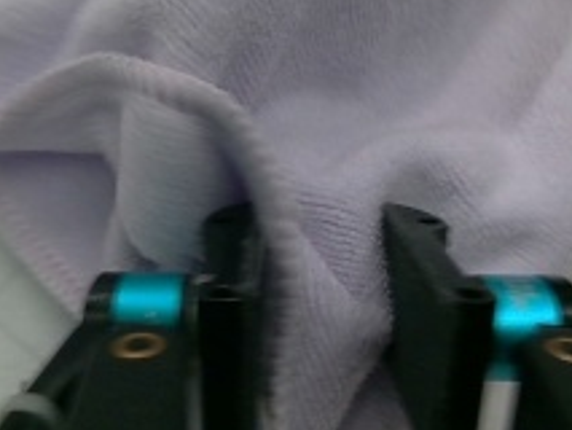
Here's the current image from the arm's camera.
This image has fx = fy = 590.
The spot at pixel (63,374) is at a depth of 2.7 inches.
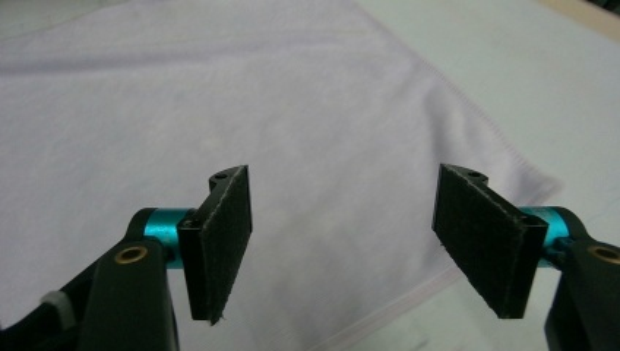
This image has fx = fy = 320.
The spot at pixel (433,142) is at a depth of 7.8 inches.
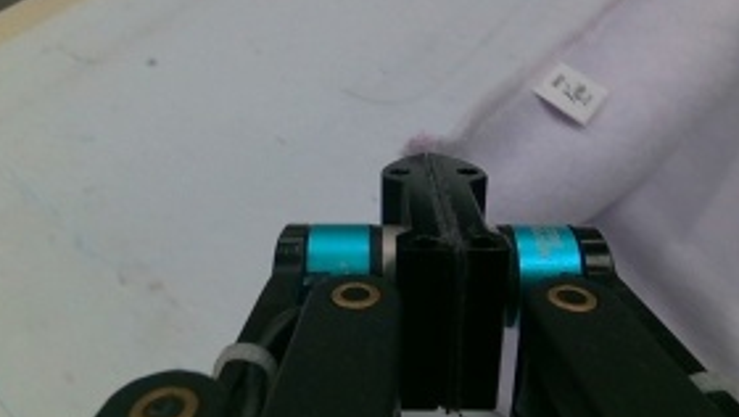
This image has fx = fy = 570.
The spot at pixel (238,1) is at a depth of 13.3 inches.
